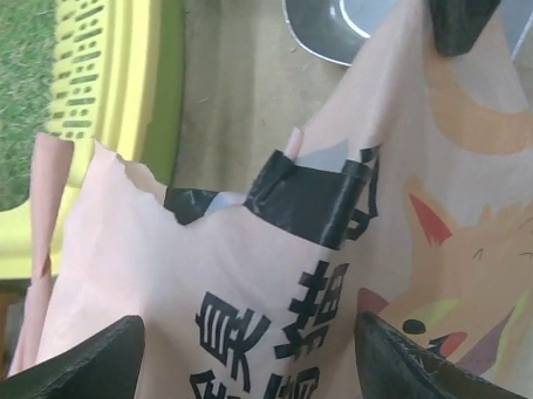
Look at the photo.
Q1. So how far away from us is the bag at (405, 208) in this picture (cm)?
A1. 13.2

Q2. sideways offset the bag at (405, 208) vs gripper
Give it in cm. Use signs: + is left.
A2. -4.7

